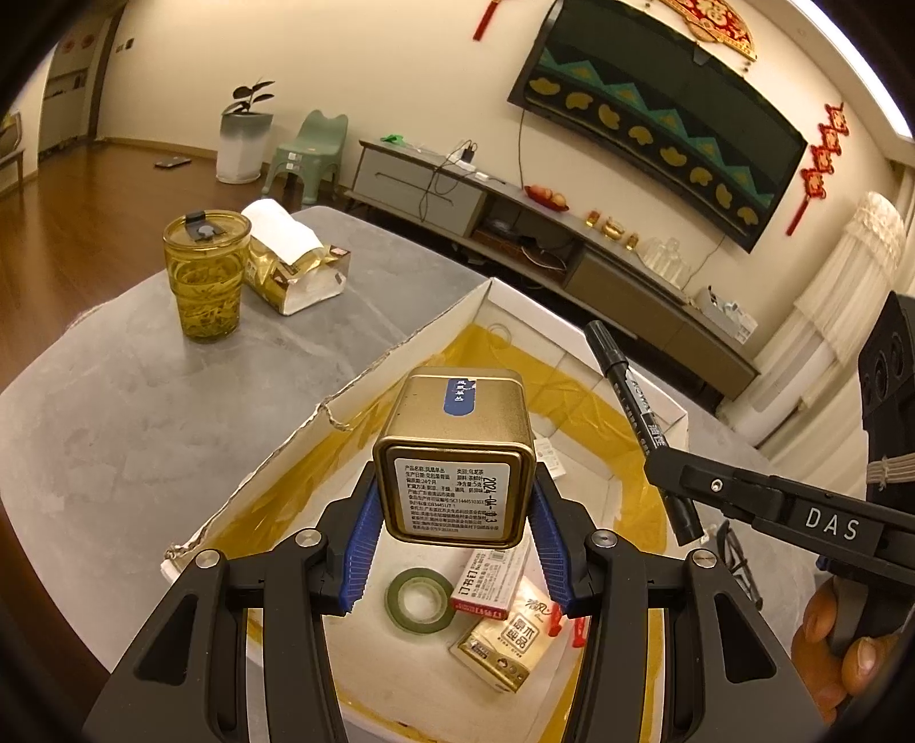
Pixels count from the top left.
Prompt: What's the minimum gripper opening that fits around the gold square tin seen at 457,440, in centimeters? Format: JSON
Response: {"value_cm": 4.6}

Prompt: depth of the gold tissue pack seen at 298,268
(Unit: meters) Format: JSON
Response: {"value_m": 0.331}

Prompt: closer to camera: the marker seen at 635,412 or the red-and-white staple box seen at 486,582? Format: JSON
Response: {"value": "marker"}

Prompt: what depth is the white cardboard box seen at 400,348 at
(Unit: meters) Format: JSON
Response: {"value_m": 0.189}

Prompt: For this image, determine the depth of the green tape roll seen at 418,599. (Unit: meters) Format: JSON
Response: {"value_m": 0.203}

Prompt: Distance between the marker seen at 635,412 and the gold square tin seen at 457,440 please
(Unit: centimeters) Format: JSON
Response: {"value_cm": 11.0}

